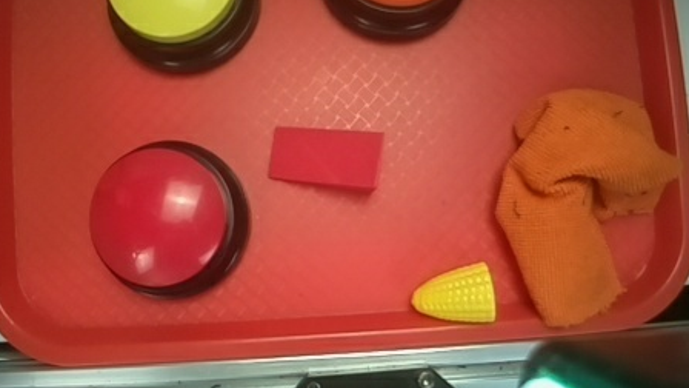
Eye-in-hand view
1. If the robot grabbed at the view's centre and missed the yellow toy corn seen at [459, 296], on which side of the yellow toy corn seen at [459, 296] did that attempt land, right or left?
left
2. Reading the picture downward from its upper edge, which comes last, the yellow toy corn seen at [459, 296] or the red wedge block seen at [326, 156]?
the yellow toy corn
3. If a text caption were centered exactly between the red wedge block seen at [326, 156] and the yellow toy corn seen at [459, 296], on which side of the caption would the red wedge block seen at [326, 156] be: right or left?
left
